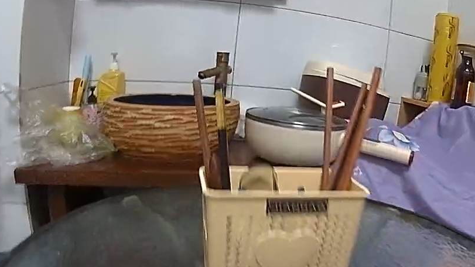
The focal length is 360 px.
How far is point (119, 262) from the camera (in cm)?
43.5
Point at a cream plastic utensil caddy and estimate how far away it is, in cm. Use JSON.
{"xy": [280, 254], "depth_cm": 30.2}
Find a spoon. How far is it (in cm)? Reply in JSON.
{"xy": [259, 178], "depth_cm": 34.2}
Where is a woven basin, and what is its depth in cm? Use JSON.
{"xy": [171, 129], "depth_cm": 81.1}
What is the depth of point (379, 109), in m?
1.139
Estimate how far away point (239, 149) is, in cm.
105.4
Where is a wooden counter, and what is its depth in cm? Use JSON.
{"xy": [110, 173], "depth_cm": 77.1}
